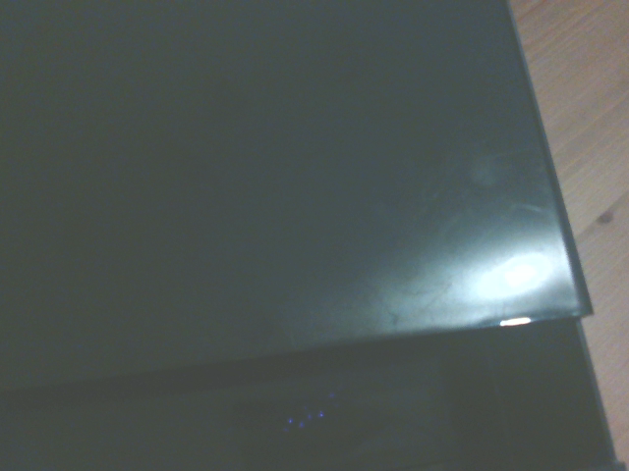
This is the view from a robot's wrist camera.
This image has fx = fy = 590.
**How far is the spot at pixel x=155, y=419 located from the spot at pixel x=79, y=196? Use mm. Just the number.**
141

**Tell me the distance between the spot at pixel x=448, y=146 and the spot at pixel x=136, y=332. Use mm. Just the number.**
84

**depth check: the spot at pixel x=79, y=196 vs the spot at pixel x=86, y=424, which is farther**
spot at pixel x=86, y=424

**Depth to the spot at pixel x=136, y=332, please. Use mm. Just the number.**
132

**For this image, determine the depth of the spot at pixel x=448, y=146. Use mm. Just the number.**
141

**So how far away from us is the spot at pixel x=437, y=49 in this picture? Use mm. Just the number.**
147

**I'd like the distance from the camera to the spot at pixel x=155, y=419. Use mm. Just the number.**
249

